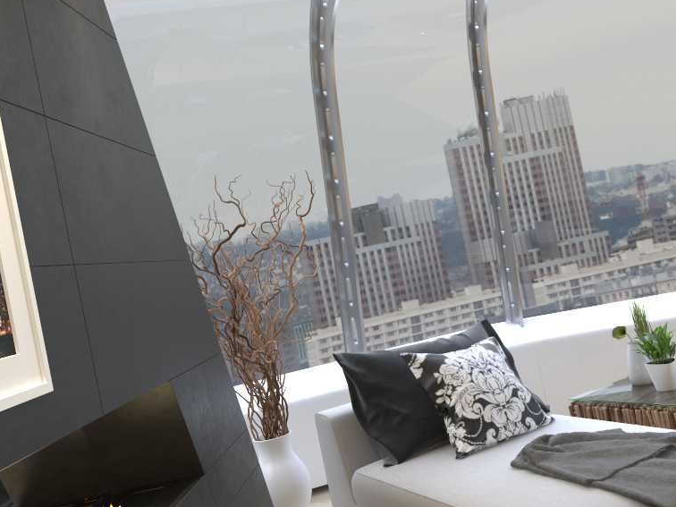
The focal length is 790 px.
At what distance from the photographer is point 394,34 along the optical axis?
17.5 ft

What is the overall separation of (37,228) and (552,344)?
4216mm

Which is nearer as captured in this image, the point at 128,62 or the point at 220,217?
the point at 128,62

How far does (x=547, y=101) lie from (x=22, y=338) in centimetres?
448

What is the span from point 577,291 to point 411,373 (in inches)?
95.7

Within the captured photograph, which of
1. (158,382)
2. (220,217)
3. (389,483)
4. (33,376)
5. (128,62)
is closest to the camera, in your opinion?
(33,376)

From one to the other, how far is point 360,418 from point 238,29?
253cm

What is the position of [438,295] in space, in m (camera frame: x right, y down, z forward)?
(0.76, 0.32, 5.94)

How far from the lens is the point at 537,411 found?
3.90 meters

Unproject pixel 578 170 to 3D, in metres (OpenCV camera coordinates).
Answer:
(1.75, -0.61, 5.67)

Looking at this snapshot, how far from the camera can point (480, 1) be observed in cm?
514

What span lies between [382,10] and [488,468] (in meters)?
3.12

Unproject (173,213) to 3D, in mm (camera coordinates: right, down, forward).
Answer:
(-690, -170, 3389)

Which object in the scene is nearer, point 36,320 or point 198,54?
point 36,320

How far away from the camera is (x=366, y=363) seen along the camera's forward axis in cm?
410

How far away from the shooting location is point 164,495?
2901mm

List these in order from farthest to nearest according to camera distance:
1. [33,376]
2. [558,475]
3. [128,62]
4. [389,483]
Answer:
[128,62] > [389,483] > [558,475] > [33,376]

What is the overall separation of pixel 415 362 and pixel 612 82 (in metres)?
2.75

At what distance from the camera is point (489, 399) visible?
379 centimetres

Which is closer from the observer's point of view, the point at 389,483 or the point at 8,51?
the point at 8,51

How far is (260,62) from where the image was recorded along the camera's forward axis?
5.15m

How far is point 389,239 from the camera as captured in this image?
5.72m

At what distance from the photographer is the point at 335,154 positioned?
5.27m
